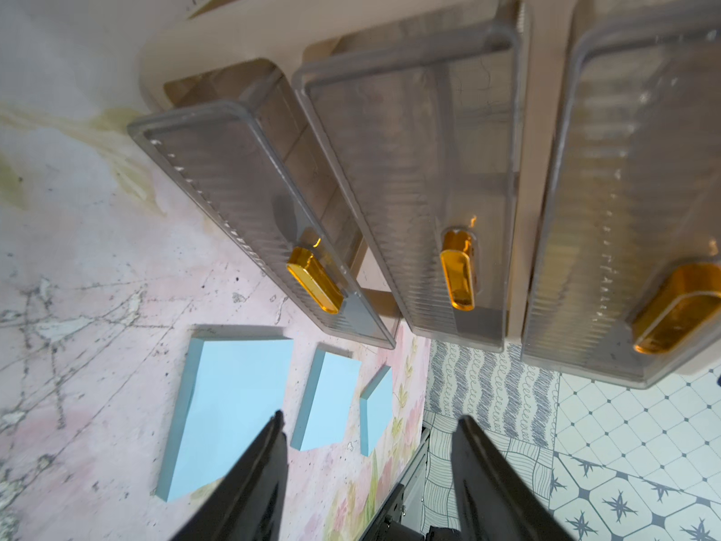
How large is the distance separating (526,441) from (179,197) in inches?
30.31

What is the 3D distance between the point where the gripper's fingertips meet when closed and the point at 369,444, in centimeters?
32.8

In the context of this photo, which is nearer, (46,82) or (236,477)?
(236,477)

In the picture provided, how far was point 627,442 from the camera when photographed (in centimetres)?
56.9

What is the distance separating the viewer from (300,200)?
0.13m

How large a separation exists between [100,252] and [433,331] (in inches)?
7.02

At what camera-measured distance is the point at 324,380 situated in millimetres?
277

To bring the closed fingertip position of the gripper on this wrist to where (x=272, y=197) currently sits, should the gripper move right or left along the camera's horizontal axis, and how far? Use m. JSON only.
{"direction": "left", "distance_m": 0.041}

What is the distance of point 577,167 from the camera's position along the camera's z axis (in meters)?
0.09

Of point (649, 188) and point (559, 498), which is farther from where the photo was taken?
point (559, 498)

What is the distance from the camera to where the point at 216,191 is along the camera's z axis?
5.45 inches

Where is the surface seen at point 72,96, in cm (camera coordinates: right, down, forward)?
(-10.9, -6.2, 11.7)

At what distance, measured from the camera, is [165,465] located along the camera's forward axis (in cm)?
16.3

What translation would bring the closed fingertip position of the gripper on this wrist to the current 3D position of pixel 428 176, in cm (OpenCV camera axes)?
(2.0, -7.9, 0.8)

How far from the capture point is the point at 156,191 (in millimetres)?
147

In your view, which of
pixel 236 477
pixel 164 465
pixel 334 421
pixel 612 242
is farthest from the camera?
pixel 334 421

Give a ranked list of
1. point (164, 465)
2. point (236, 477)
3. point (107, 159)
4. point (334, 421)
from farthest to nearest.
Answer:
point (334, 421)
point (164, 465)
point (107, 159)
point (236, 477)

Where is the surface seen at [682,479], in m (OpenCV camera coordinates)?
(0.530, 0.321, 0.487)

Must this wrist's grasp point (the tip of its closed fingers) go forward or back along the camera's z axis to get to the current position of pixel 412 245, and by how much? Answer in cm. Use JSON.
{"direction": "forward", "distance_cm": 4.0}

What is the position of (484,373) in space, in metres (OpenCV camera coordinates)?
(0.288, 0.223, 0.699)

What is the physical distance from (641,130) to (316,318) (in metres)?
0.19

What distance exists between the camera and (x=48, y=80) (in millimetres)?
111

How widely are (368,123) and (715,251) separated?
122 mm

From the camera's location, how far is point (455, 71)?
0.08 meters

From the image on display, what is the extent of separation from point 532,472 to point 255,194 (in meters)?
0.79

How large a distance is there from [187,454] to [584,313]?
0.696 ft

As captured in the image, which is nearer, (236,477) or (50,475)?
(236,477)
